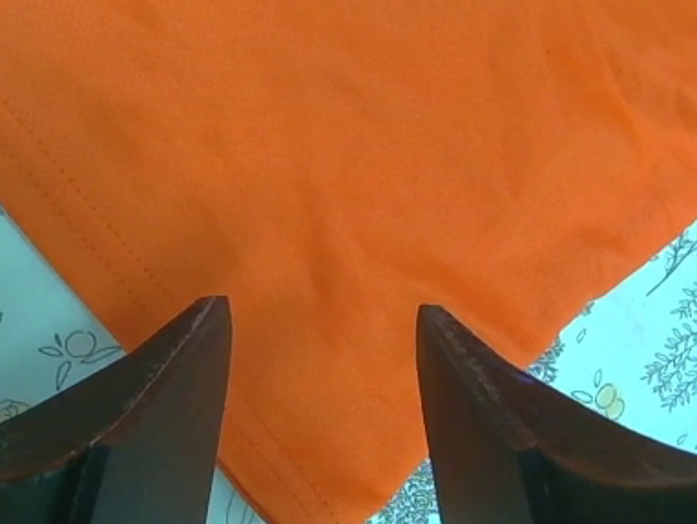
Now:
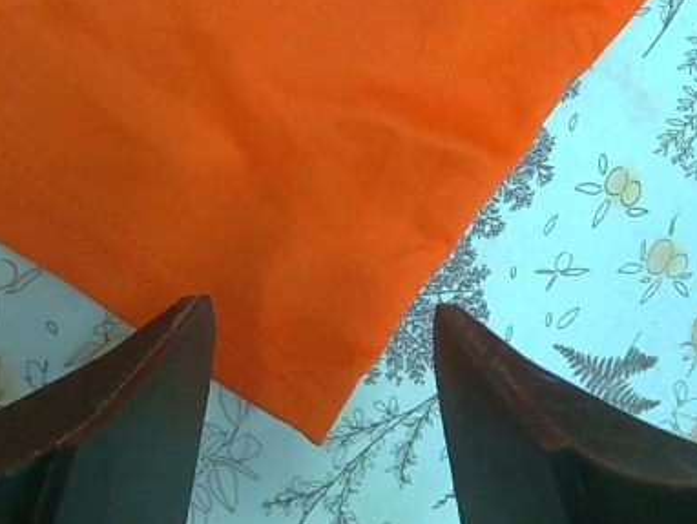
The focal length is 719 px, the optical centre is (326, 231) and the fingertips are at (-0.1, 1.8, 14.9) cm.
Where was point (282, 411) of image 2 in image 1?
out of view
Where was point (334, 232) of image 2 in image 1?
[371, 381]
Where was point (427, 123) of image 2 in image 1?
[471, 306]
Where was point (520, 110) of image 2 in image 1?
[544, 315]
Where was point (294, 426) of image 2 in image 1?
out of view
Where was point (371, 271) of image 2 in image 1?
[393, 424]
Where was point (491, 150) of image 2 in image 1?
[516, 342]
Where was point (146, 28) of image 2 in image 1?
[272, 171]
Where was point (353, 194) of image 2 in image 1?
[395, 352]
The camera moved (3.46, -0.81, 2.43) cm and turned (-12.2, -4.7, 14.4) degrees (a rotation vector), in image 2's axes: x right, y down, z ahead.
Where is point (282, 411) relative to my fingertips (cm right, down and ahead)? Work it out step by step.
Same point in image 1: out of view, so can't triangulate
Estimated depth ≈ 19.5 cm
Right of the camera = (x − centre x) × depth / focal length = (282 − 326) × 19.5 / 719 = -1.2 cm
Down from the camera = (y − centre y) × depth / focal length = (411 − 231) × 19.5 / 719 = 4.9 cm
Offset = (right, down, depth) − fingertips = (-1.2, 4.9, 19.5) − (-0.1, 1.8, 14.9) = (-1.1, 3.1, 4.6) cm
Between the fingers? no
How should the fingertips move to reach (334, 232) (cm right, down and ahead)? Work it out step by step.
Same point in image 1: (371, 381)
Lens distortion: small
Corrected for the turn = (371, 381) rotated by (12.2, 4.7, -14.4) degrees = (445, 205)
Disparity in x = 445 − 334 = 111 px
Pixels from centre = 445 − 326 = 119 px
Depth = (focal length × move right − pixels from centre × move ahead) / disparity = (719 × 3.46 − 119 × 2.43) / 111 = (2487.74 − 289.17) / 111 = 2198.57 / 111 = 19.8 cm
Right of the camera = (x − centre x) × depth / focal length = (334 − 326) × 19.8 / 719 = 0.2 cm
Down from the camera = (y − centre y) × depth / focal length = (232 − 231) × 19.8 / 719 = 0.0 cm
Offset = (right, down, depth) − fingertips = (0.2, 0.0, 19.8) − (-0.1, 1.8, 14.9) = (0.3, -1.8, 4.9) cm
Between the fingers? no
